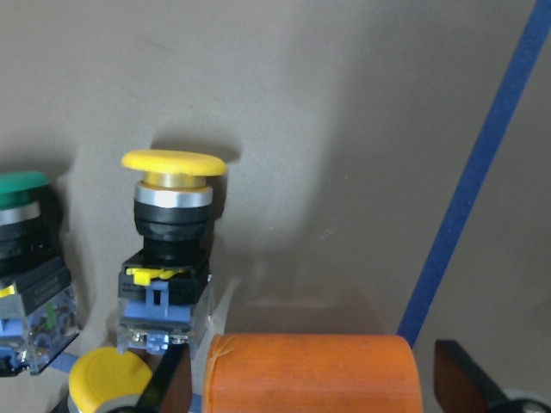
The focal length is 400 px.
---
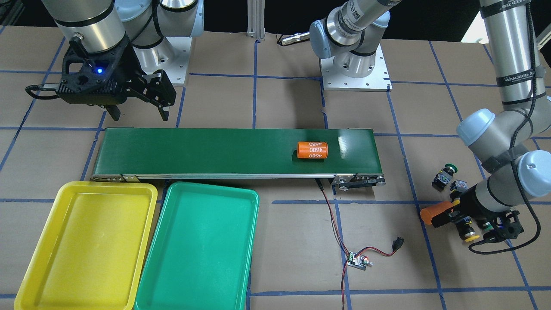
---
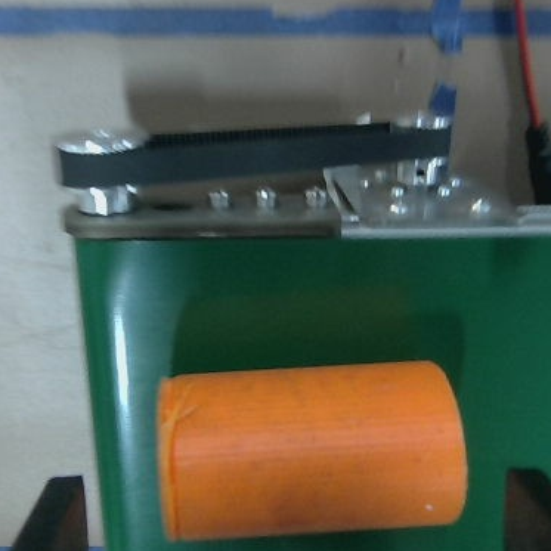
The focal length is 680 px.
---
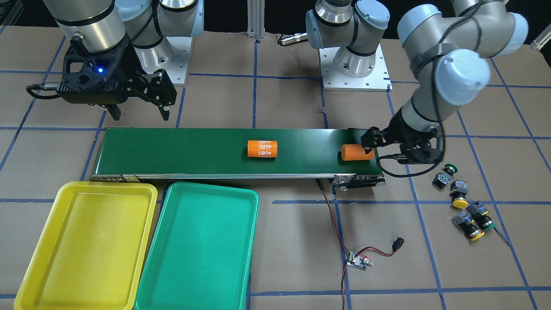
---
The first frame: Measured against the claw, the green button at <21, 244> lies left.
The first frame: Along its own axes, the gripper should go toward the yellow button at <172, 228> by 2 inches to the left and 2 inches up.
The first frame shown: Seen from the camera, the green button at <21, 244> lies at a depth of 6 inches.
